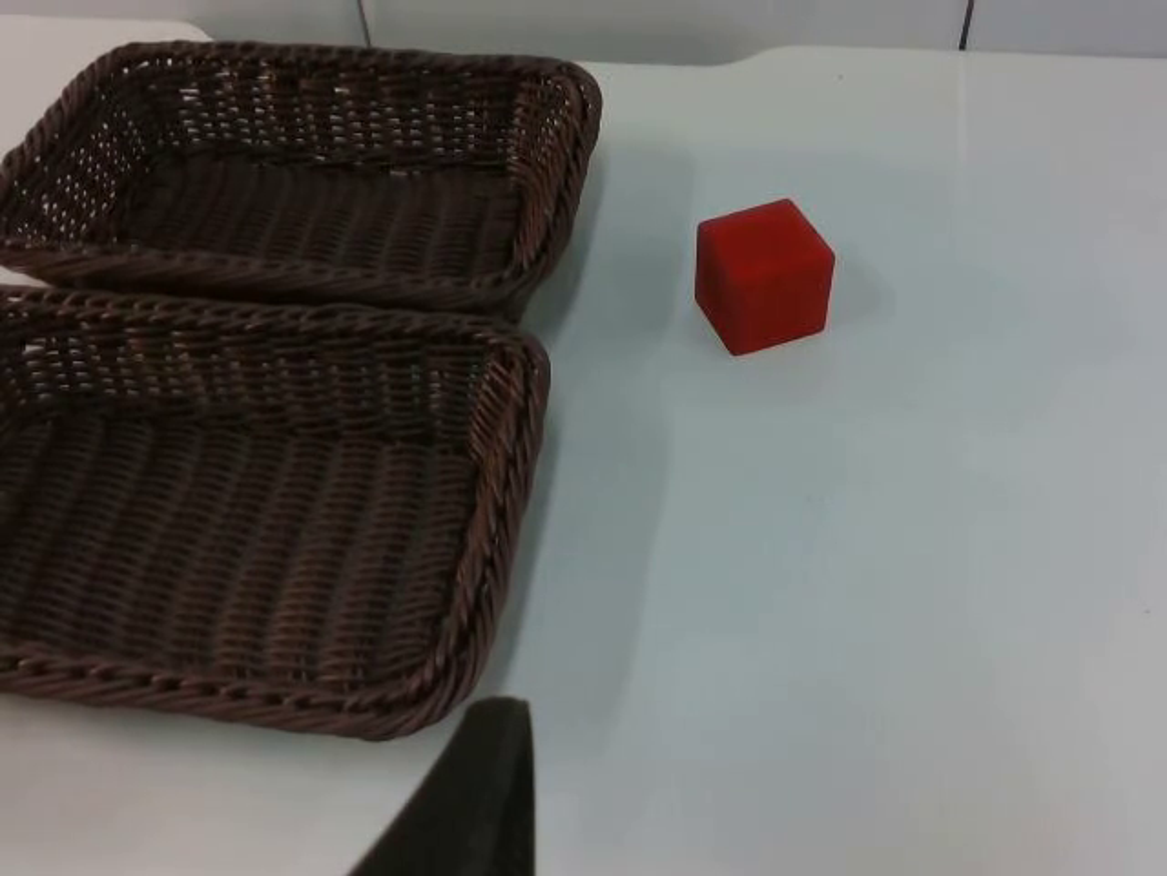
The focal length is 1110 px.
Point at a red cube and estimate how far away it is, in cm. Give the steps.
Pixel: (763, 260)
Edges: (697, 295), (834, 257)
Size in pixels = √((834 − 697)² + (295 − 257)²) = 142 px
Actual size ≈ 7.1 cm
Depth = focal length × actual size ÷ size in pixels = 1110 × 7.1 ÷ 142 = 55.5 cm
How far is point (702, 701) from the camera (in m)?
0.421
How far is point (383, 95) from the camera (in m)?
0.614
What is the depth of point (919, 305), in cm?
55.6
